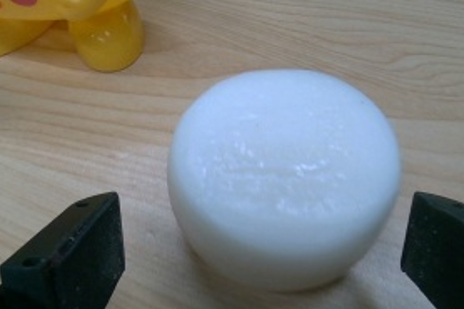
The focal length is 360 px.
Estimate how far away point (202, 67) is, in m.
0.163
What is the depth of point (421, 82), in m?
0.156
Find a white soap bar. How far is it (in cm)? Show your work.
Position in the image: (284, 167)
Endpoints: (169, 180), (399, 180)
Span in pixels = 399 − 169 = 230 px
Physical span ≈ 6.0 cm
Distance from the camera = focal length × physical span / span in pixels = 360 × 6.0 / 230 = 9.4 cm
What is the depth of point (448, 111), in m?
0.148
